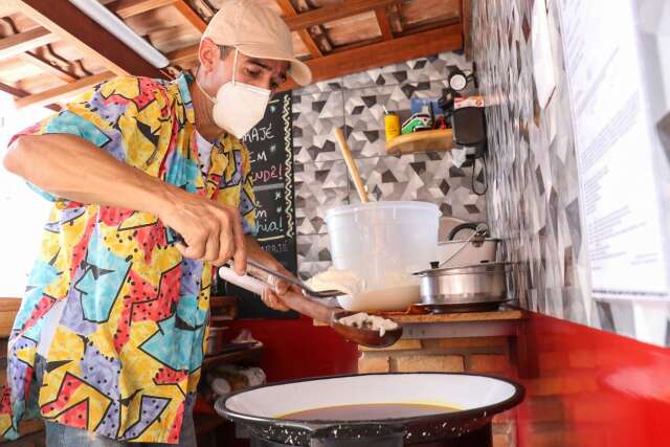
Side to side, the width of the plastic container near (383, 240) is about 0.3 metres.
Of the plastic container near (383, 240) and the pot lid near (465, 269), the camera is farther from the plastic container.
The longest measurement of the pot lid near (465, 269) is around 0.2 metres.
